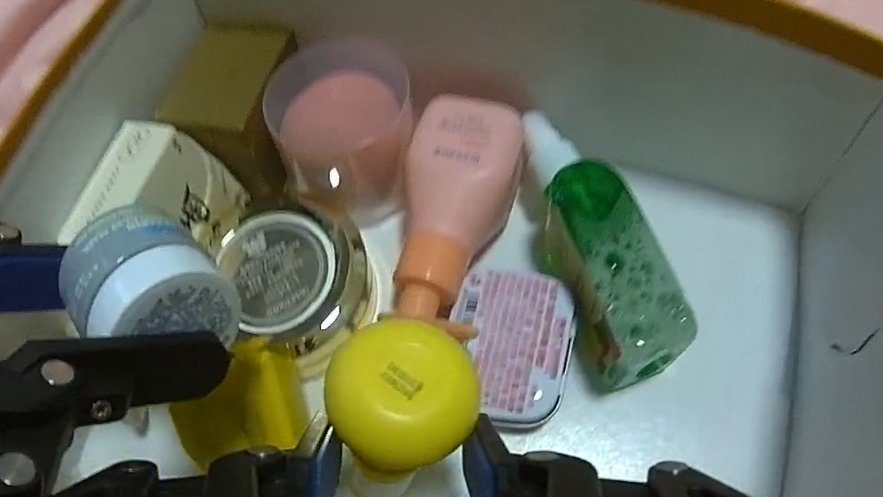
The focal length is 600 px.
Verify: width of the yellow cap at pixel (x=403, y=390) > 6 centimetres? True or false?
false
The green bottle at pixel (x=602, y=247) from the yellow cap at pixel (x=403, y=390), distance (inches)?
Approximately 4.2 inches.
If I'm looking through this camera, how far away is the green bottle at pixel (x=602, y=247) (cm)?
I'd say 20.3 centimetres.
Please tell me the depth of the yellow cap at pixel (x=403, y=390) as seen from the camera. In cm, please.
Somewhere near 13.1 centimetres.
